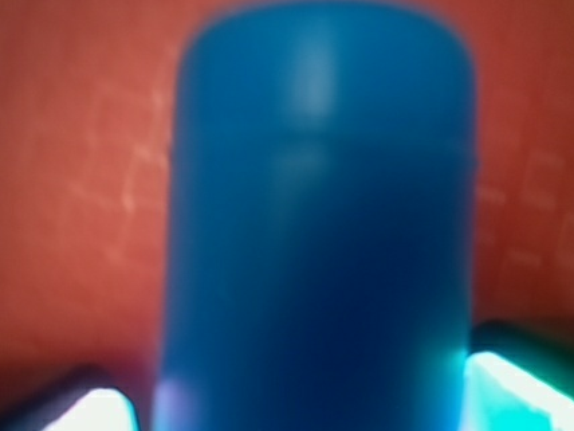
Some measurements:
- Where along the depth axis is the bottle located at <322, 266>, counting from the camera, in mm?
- Maybe 55mm.
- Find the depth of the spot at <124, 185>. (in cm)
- The spot at <124, 185> sits about 7.4cm away.
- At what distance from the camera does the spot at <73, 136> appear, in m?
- Roughly 0.074m.
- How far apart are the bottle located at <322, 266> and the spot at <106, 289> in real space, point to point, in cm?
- It's about 4.0cm.
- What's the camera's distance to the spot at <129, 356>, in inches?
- It's roughly 2.9in from the lens.
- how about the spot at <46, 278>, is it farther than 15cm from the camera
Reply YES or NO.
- NO
